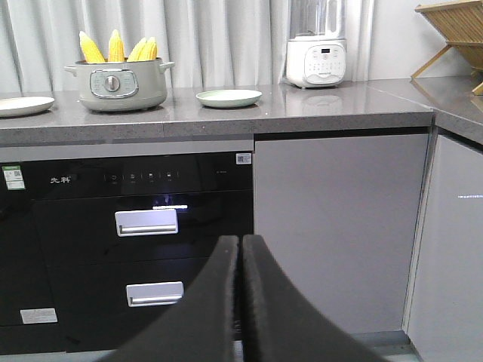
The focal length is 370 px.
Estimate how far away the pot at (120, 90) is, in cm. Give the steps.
Actual size ≈ 12.3 cm
Endpoints: (119, 62), (121, 110)
Size in the image = √((121 - 119)² + (110 - 62)²) = 48 px
Distance from the camera = focal length × actual size / size in the image = 370 × 12.3 / 48 = 94.8 cm
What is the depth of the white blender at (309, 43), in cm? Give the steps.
Actual size ≈ 20.2 cm
Endpoints: (287, 43), (345, 43)
Size in the image = 345 - 287 = 58 px
Distance from the camera = focal length × actual size / size in the image = 370 × 20.2 / 58 = 128.9 cm
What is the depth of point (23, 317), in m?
1.103
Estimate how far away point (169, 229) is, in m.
1.037
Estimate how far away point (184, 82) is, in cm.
151.6
